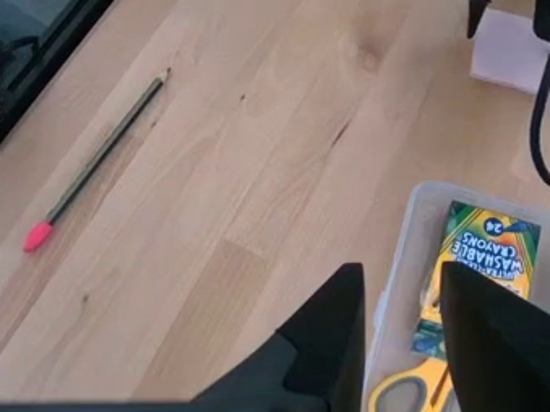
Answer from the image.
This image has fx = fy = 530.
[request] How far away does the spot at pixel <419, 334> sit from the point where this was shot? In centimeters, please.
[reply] Around 38.8 cm
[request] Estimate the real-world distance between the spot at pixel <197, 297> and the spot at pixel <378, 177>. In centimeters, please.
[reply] Around 17.5 cm
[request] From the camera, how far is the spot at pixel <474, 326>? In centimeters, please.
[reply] Around 8.2 cm
